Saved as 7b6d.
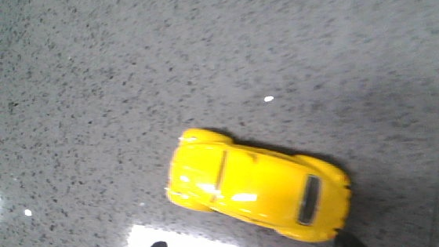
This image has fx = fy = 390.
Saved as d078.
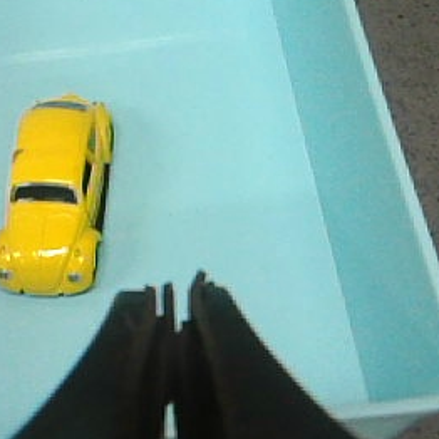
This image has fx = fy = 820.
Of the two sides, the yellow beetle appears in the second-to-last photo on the right.
